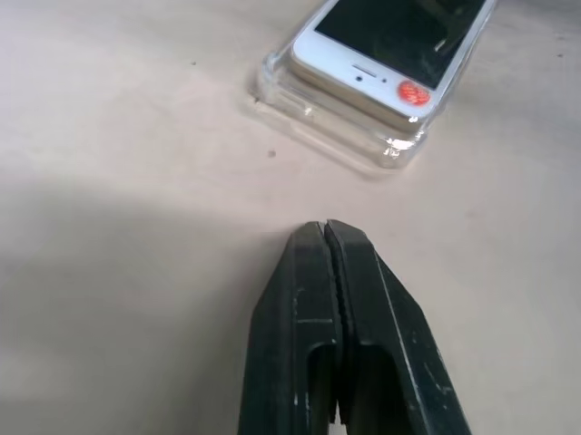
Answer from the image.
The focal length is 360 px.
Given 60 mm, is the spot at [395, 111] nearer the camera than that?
no
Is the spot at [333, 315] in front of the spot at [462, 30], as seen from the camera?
yes
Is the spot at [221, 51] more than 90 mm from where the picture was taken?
yes
